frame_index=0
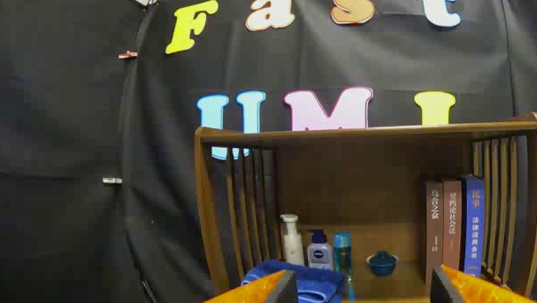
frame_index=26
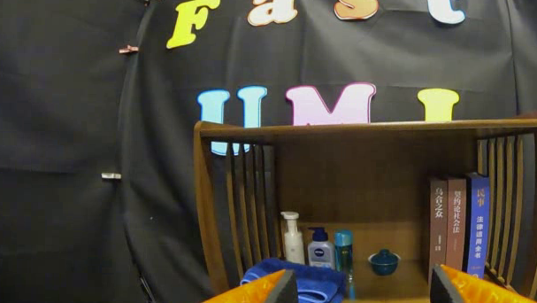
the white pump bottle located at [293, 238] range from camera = 0.642m
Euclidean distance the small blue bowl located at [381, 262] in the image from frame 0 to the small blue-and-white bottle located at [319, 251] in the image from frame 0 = 0.151m
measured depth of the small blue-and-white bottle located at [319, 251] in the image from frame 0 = 0.653m
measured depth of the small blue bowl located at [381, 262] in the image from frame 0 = 0.596m
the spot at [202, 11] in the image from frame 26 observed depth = 1.297m
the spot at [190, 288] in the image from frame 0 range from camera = 1.238m
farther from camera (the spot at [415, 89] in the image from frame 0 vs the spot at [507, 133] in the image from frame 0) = the spot at [415, 89] in the image from frame 0
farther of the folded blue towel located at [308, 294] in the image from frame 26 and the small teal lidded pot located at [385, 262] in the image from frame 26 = the small teal lidded pot
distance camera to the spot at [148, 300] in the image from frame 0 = 1.217m
